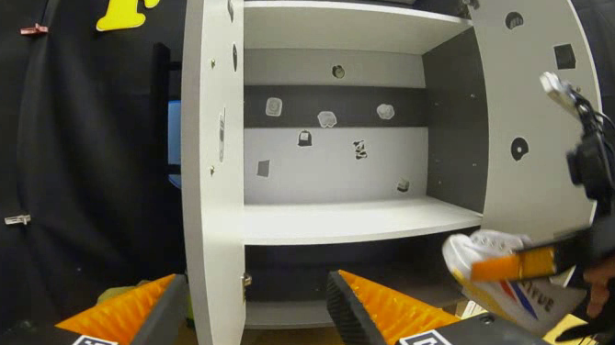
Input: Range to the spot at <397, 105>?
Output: 75.2 cm
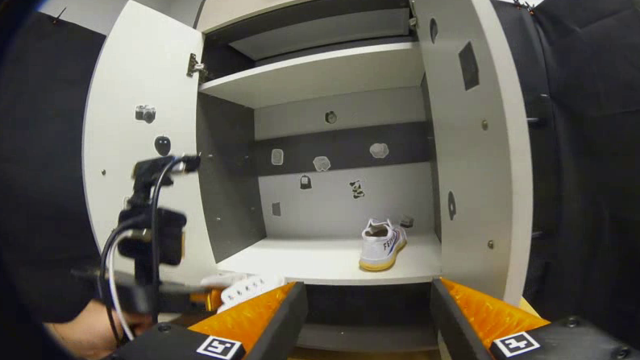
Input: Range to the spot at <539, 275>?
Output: 74.9 cm
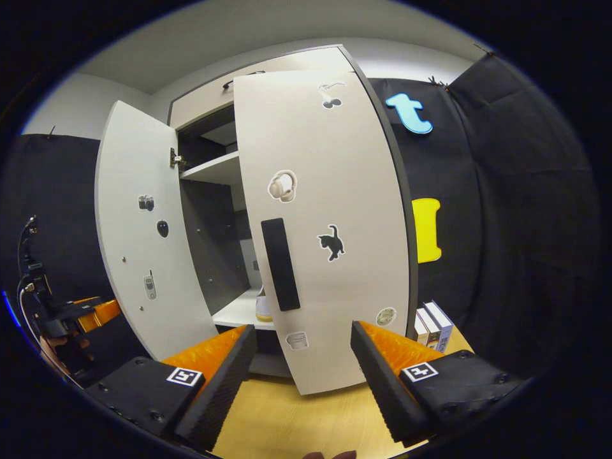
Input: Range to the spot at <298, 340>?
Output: 36.1 cm
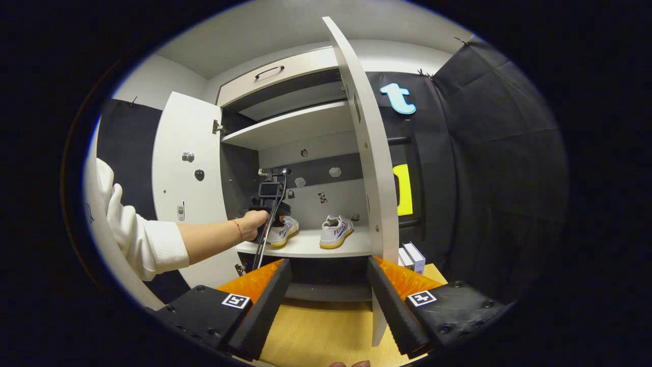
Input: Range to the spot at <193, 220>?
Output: 34.0 cm
